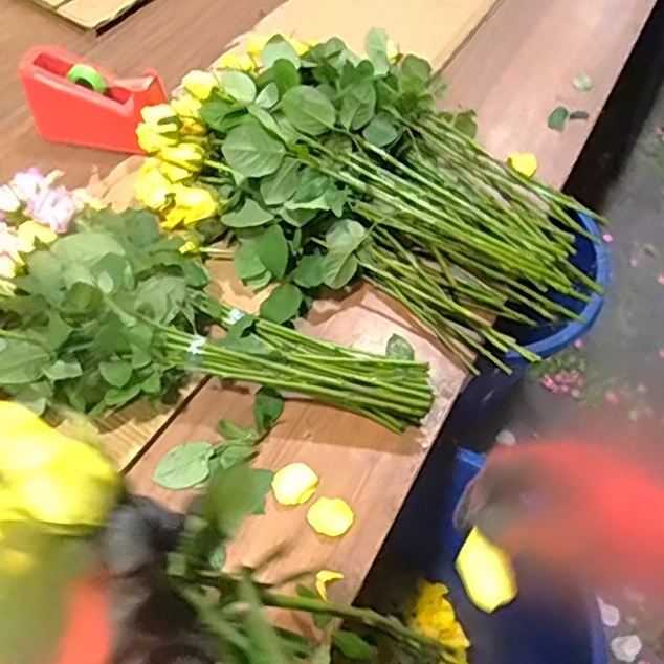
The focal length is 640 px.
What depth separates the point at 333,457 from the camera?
683 mm

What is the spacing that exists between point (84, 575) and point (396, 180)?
65.9 centimetres

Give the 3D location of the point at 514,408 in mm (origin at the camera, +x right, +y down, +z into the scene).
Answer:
(454, 191, 1579)

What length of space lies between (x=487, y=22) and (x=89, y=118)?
0.71 meters

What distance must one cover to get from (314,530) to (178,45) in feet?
3.02

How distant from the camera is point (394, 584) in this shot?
1.27 metres

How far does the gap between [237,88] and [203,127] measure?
6.7 cm

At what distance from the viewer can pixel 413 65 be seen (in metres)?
1.01

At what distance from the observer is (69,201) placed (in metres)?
0.75

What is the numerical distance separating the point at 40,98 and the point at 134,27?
359mm

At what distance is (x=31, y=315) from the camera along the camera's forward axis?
24.43 inches

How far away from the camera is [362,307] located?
0.80 m

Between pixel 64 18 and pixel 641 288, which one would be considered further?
pixel 641 288

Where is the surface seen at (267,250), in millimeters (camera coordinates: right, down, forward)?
(-79, -100, 783)

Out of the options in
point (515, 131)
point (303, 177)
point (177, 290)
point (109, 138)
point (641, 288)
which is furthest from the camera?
point (641, 288)

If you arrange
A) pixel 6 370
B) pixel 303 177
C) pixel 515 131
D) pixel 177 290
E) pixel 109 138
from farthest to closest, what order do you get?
pixel 515 131 → pixel 109 138 → pixel 303 177 → pixel 177 290 → pixel 6 370

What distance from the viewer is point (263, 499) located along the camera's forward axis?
2.171ft

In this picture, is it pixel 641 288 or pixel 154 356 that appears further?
pixel 641 288

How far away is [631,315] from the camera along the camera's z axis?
65.87 inches

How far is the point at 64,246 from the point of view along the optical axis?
2.299ft

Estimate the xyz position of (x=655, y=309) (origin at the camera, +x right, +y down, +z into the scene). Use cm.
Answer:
(87.0, -6.1, 171.2)

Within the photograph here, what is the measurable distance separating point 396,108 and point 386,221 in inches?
6.17
